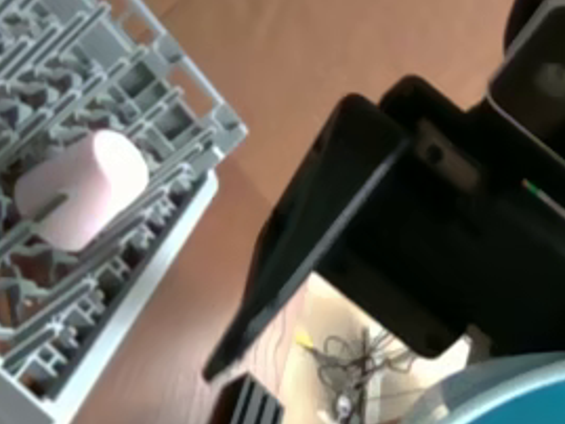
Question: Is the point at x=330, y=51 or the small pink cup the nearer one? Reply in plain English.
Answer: I'd say the small pink cup.

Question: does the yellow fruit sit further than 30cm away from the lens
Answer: I can't spot any yellow fruit.

